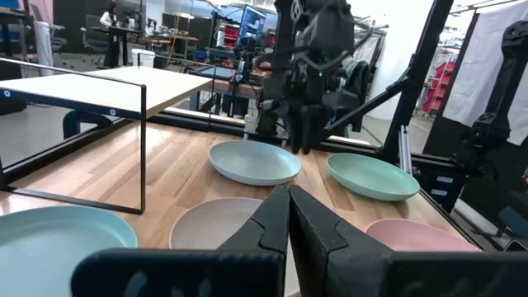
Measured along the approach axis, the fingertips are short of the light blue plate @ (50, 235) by 16.0 cm.
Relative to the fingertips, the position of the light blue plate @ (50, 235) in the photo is lower.
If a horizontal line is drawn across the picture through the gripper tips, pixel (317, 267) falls below it.
